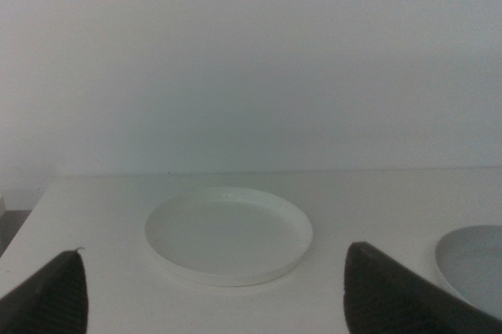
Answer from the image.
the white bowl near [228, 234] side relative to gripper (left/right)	right
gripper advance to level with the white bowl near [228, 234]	32 centimetres
